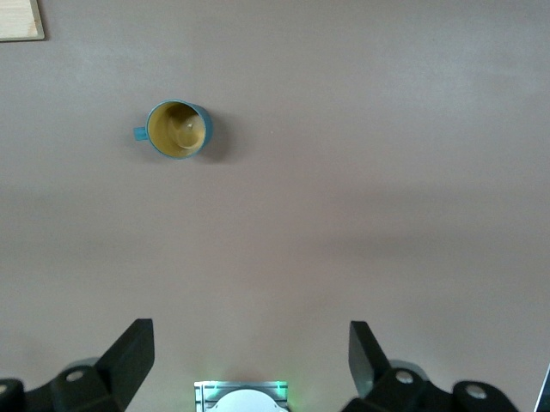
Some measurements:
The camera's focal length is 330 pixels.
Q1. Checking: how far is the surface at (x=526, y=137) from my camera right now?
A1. 58.7 cm

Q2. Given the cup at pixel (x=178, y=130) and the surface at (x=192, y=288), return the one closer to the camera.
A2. the cup at pixel (x=178, y=130)

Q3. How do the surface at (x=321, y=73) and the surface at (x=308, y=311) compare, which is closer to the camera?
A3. the surface at (x=321, y=73)

